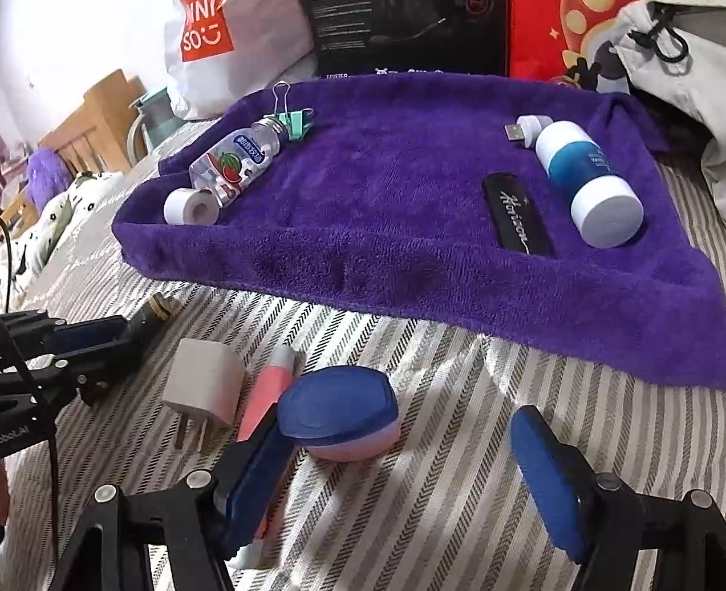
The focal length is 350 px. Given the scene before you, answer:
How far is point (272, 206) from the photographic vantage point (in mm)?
211

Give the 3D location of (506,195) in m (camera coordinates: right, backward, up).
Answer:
(0.071, -0.161, 0.051)

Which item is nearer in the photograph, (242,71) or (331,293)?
(331,293)

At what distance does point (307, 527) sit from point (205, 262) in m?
0.131

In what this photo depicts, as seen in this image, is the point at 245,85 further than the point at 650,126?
Yes

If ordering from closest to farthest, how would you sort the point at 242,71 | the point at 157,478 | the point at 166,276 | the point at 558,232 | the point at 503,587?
the point at 503,587 → the point at 157,478 → the point at 558,232 → the point at 166,276 → the point at 242,71

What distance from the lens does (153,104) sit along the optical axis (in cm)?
42.1

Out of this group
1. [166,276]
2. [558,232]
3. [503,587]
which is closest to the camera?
[503,587]

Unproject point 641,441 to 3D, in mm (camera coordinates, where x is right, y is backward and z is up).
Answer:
(100, -90, -52)

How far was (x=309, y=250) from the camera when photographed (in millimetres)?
135

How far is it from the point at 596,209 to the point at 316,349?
0.446 feet

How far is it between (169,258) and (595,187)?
0.221 metres

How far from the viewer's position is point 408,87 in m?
0.251

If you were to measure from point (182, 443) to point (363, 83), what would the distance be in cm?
28.8

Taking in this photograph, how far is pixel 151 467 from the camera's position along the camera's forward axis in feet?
0.409

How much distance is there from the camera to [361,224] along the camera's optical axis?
0.599 feet

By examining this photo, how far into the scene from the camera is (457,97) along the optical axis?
0.239m

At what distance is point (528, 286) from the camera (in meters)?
0.108

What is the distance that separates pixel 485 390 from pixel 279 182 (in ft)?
0.612

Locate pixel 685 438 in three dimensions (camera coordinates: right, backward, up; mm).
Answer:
(122, -83, -54)

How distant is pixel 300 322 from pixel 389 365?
46 mm

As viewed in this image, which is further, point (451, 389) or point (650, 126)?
point (650, 126)

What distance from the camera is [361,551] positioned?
0.093 m
